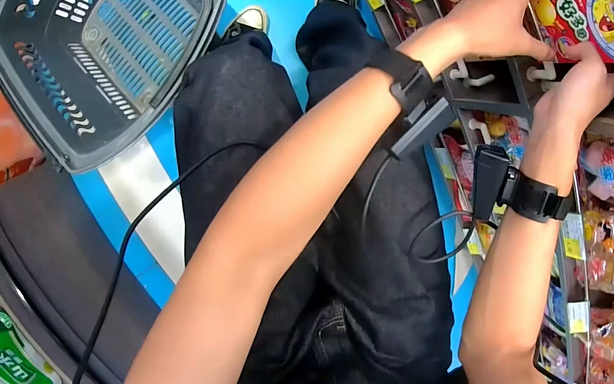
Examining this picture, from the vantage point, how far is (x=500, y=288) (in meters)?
0.28

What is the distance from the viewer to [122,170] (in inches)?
35.10

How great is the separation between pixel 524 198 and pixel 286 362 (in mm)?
304

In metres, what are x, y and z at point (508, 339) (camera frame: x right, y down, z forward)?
(0.188, 0.142, 0.275)

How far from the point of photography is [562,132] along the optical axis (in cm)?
24.1

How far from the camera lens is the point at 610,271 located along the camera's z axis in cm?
36.5

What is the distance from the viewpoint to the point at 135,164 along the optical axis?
88.7 cm

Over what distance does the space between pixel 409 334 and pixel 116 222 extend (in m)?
0.87

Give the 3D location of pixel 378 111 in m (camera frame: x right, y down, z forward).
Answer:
(0.051, -0.060, 0.251)

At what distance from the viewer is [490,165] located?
29.1 cm

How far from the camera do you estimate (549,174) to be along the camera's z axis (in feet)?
0.84

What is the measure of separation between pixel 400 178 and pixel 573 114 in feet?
0.62

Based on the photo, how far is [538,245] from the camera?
0.874 feet

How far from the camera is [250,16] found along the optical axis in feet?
2.46

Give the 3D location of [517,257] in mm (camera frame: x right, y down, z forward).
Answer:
(190, 58, 275)

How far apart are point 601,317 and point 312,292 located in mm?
540
